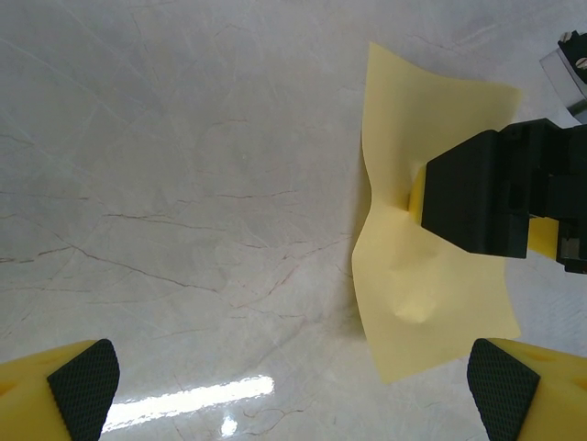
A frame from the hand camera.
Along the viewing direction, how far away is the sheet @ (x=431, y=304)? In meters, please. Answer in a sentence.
The camera is 0.251 metres from the sheet @ (x=431, y=304).

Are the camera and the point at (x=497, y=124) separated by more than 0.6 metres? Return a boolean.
false

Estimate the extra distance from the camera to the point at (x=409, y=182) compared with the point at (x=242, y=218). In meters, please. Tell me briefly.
Roughly 0.067 metres.

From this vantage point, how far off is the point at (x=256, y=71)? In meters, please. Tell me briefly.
0.168 metres from the camera.

